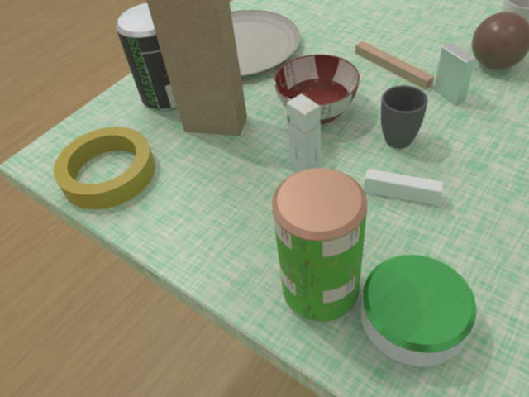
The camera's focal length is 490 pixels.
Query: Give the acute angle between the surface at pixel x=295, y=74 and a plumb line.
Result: 21°
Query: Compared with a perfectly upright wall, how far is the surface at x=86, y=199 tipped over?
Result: 0°
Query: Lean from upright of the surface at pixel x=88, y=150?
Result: 0°
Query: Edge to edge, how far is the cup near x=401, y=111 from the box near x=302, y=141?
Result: 7.5 cm
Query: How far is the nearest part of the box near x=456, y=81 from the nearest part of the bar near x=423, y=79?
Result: 0.7 cm
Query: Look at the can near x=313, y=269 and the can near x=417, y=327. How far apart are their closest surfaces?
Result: 0.4 cm
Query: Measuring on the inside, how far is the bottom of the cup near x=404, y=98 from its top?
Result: 5.4 cm
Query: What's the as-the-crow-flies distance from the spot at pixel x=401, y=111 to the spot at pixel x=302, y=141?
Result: 10.5 cm
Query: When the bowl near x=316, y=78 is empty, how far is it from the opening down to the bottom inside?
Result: 3.9 cm
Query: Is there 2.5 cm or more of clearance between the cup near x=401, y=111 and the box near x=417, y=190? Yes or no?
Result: yes
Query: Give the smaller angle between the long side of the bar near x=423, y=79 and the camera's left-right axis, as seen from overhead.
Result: 51°
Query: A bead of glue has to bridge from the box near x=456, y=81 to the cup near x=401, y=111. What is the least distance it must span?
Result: 6.7 cm
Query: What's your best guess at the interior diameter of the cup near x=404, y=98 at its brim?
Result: 4.1 cm
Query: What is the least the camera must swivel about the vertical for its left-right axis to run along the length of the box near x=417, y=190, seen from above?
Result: 19°
